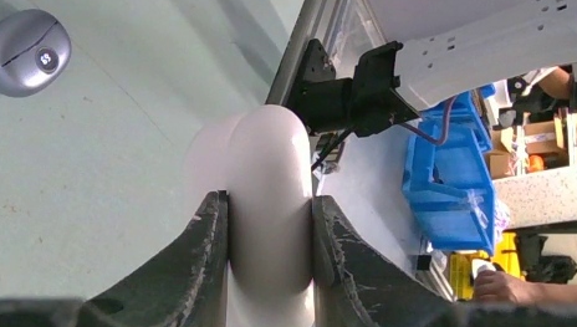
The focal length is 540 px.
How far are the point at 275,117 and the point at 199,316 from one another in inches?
2.87

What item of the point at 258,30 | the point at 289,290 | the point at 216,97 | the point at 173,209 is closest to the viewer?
the point at 289,290

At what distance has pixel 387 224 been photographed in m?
0.88

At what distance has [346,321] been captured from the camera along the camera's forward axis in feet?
0.25

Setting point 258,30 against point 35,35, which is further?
point 258,30

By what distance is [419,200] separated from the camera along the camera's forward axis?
0.94 m

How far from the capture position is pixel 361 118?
596 mm

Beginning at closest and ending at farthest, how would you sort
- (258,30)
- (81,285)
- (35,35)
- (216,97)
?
(35,35) → (81,285) → (216,97) → (258,30)

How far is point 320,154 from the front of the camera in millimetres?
678

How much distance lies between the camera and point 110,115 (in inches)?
16.37

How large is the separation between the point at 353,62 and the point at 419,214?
0.32m

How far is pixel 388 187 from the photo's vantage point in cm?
90.5

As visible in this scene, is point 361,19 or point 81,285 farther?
point 361,19

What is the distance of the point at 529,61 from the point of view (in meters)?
0.48

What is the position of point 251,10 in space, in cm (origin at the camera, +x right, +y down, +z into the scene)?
(-4.1, -17.3, 59.7)

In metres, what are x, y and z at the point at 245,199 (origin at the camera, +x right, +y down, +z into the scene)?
(-0.011, 0.009, 0.140)

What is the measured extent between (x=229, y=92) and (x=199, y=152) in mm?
396

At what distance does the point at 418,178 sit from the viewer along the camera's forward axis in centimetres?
92.6

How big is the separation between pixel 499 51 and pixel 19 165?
0.41m

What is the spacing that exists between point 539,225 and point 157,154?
14.128 feet

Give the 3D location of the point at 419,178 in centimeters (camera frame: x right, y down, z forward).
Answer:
(22.6, 2.5, 92.6)

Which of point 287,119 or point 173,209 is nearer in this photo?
point 287,119

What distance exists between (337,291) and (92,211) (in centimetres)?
34.4
